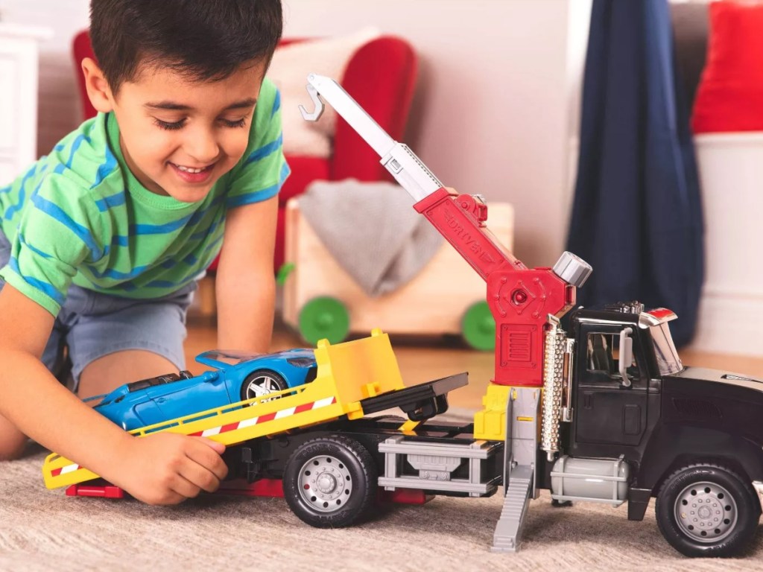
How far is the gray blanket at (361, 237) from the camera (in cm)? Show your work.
Edge pixels: (314, 182), (398, 288)
Physical size ≈ 31.3 cm
Apparent size = √((398 − 314)² + (288 − 182)²) = 135 px
Focal length ≈ 990 px
Distance = focal length × physical size / apparent size = 990 × 31.3 / 135 = 229.5 cm
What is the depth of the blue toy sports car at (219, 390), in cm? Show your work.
Edge pixels: (94, 410), (314, 352)
Physical size ≈ 21.4 cm
Apparent size = √((314 − 94)² + (410 − 352)²) = 228 px
Distance = focal length × physical size / apparent size = 990 × 21.4 / 228 = 92.9 cm
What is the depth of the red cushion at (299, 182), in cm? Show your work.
Edge pixels: (280, 203), (328, 159)
Physical size ≈ 17.0 cm
Apparent size = √((328 − 280)² + (203 − 159)²) = 65 px
Distance = focal length × physical size / apparent size = 990 × 17.0 / 65 = 258.9 cm
